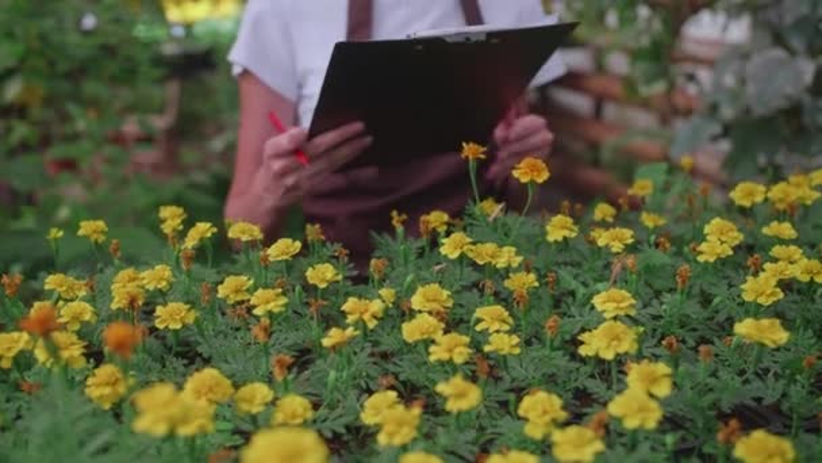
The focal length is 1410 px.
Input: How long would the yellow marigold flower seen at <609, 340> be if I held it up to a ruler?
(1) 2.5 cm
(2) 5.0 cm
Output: (2) 5.0 cm
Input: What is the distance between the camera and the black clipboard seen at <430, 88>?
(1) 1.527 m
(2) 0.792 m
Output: (1) 1.527 m
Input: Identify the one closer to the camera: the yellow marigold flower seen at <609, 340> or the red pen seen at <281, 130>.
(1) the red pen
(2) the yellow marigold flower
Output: (2) the yellow marigold flower
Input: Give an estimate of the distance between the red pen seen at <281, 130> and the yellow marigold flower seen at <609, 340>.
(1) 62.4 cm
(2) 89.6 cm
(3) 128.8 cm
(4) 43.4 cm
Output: (1) 62.4 cm
